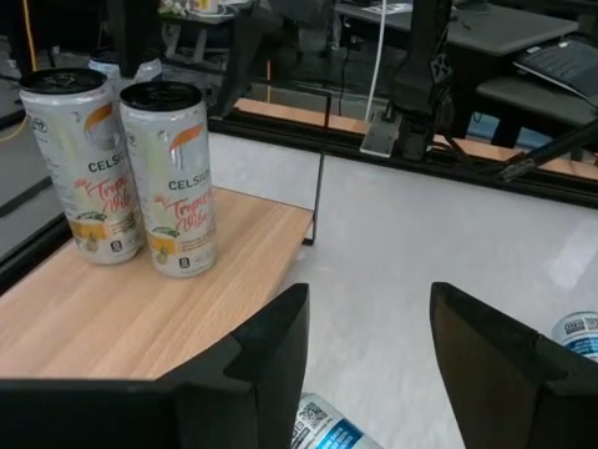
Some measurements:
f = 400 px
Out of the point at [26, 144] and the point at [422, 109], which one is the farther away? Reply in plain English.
Of the point at [26, 144] and the point at [422, 109], the more remote from the camera is the point at [26, 144].
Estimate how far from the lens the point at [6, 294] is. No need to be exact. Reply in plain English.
The camera sees the point at [6, 294] at a depth of 34 cm.
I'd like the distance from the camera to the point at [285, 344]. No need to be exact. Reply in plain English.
Relative to the camera, the point at [285, 344] sits at a depth of 7 cm.
